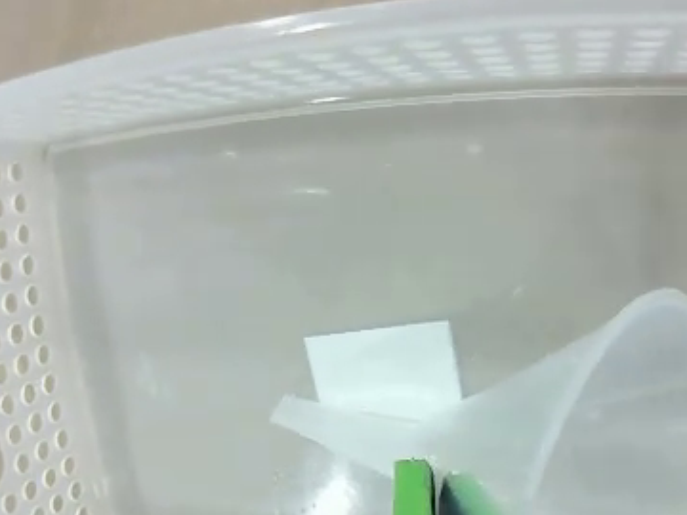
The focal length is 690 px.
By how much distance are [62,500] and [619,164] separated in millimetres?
245

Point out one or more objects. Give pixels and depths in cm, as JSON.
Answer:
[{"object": "translucent funnel", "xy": [632, 412], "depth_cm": 19.0}]

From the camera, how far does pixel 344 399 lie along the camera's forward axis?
23.5 centimetres

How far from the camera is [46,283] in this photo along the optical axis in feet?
0.858

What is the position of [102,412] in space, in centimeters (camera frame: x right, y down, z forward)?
(-10.3, 6.3, 27.3)

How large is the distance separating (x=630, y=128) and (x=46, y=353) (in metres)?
0.228

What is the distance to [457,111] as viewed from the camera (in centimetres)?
20.6

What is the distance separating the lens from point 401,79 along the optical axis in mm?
190

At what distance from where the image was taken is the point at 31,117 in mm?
198

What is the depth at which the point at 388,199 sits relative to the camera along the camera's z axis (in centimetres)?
21.8

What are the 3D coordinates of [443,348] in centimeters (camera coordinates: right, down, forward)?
(3.2, 2.9, 22.0)

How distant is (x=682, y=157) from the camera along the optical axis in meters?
0.186

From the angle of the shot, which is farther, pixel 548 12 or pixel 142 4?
pixel 142 4

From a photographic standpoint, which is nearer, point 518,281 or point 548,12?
point 548,12

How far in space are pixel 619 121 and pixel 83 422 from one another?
23.7 centimetres

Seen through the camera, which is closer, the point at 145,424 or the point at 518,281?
the point at 518,281

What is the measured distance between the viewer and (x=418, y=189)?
21.5 cm

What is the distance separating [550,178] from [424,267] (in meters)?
0.049
